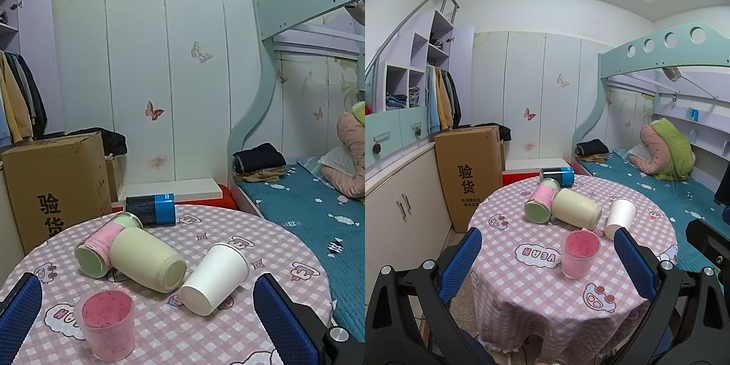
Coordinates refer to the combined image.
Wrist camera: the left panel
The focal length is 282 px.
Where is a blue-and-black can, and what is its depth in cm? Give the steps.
Location: (151, 210)
Edge pixels: (149, 194), (151, 227)
Span in the image = √((151 - 149)² + (227 - 194)²) = 33 px
Physical span ≈ 7.2 cm
Depth = focal length × physical span / span in the image = 282 × 7.2 / 33 = 61.5 cm
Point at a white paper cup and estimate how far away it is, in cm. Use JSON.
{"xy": [216, 279], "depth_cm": 34.5}
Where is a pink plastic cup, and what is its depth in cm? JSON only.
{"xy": [108, 324], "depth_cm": 26.5}
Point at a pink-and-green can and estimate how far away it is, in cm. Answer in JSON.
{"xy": [101, 252], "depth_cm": 43.5}
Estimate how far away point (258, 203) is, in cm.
134.5
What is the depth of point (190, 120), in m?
1.80
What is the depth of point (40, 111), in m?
1.62
